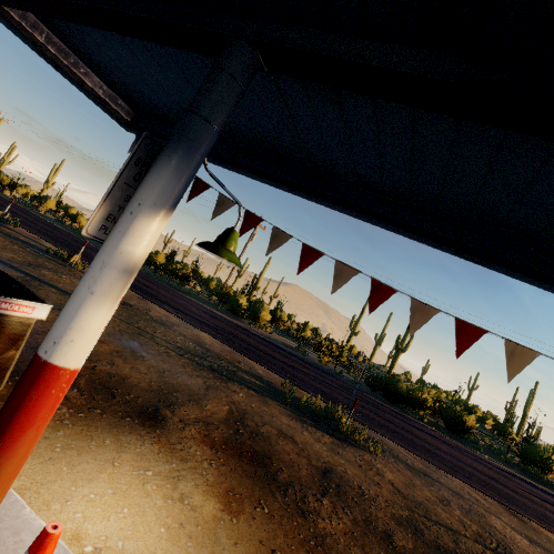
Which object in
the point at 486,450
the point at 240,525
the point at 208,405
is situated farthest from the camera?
the point at 486,450

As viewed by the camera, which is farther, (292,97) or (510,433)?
(510,433)

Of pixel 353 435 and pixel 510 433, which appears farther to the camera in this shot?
pixel 510 433

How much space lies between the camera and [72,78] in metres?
5.10

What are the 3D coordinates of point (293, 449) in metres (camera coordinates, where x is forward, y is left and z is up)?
(7.08, -0.36, -3.31)

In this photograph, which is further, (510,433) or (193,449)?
(510,433)

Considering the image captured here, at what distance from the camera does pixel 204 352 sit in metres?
11.3

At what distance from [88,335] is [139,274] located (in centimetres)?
2268

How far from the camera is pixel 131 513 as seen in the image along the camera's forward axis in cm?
382

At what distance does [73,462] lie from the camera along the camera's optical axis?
4.18 meters

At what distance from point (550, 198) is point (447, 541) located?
631 centimetres

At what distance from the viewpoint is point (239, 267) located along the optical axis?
11.2 feet

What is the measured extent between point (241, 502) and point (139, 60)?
5.55 meters

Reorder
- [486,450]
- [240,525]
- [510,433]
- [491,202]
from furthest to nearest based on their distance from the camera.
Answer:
[510,433], [486,450], [240,525], [491,202]

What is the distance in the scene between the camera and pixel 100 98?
217 inches

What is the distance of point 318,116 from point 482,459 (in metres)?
18.8

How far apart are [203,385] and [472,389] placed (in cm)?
7552

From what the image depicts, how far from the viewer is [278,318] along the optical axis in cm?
4078

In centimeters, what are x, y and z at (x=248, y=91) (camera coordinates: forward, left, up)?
(357, 28, 191)

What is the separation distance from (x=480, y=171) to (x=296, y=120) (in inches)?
73.1

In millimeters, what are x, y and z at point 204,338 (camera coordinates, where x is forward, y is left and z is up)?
(13302, 2548, -2164)

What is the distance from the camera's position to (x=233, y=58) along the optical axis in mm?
2496

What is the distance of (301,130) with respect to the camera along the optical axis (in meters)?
3.76
